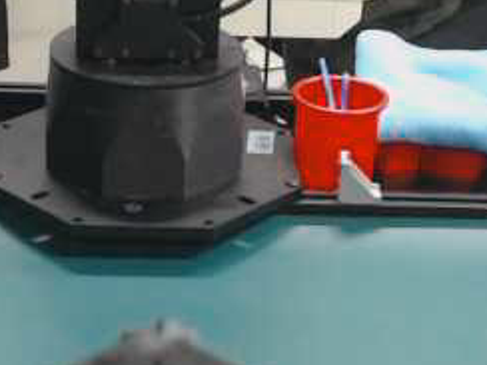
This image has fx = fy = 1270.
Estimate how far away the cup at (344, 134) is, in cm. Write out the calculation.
Physical span ≈ 5.3 cm
Opposite edges: (296, 134), (378, 134)
Span in the image = 378 - 296 = 82 px
Distance = focal length * physical span / span in the image = 1270 * 5.3 / 82 = 82.1 cm
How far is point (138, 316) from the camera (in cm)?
72.3
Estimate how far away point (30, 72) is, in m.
1.464
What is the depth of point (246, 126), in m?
0.893
